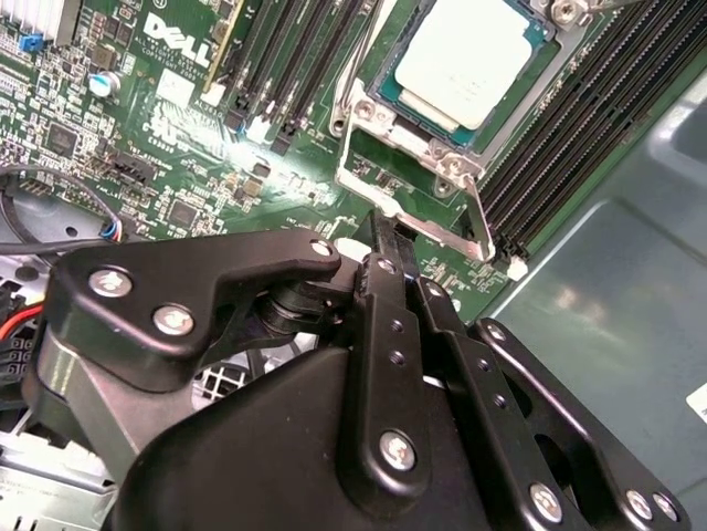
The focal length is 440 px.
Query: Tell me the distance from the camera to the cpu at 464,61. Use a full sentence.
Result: From the lens, the cpu at 464,61 is about 16.9 centimetres away.
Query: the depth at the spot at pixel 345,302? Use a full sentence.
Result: The picture puts the spot at pixel 345,302 at a depth of 11.4 centimetres.
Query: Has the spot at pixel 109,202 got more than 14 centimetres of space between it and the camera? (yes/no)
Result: yes
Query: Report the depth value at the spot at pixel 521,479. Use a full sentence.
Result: From where the picture was taken, the spot at pixel 521,479 is about 6.8 centimetres away.
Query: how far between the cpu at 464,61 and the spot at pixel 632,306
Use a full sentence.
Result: Between the cpu at 464,61 and the spot at pixel 632,306, the distance is 11.4 centimetres.
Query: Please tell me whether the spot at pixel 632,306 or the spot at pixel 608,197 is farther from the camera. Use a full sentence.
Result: Between the spot at pixel 608,197 and the spot at pixel 632,306, the one that lies farther from the camera is the spot at pixel 608,197.
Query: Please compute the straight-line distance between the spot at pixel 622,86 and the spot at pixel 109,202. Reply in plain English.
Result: Straight-line distance, the spot at pixel 622,86 to the spot at pixel 109,202: 23.3 centimetres.
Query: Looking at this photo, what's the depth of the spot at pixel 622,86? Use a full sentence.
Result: The camera sees the spot at pixel 622,86 at a depth of 18.1 centimetres.
